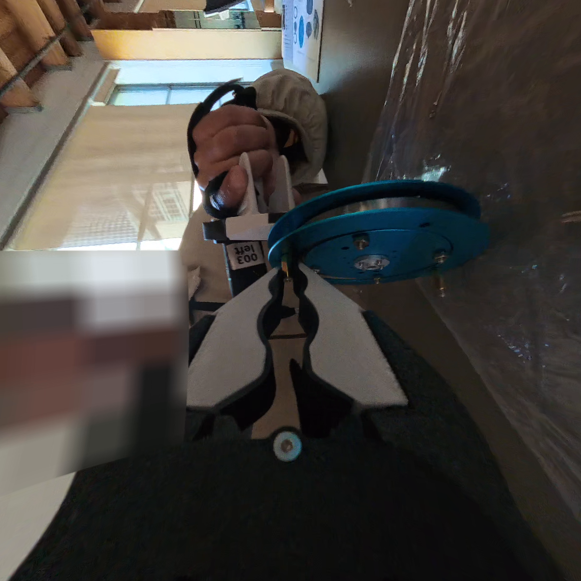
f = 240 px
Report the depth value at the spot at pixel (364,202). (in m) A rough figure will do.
The spot at pixel (364,202) sits about 0.1 m away.
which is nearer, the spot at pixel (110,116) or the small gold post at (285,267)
That would be the small gold post at (285,267).
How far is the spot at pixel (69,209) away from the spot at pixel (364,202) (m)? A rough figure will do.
Best guess: 3.2 m.
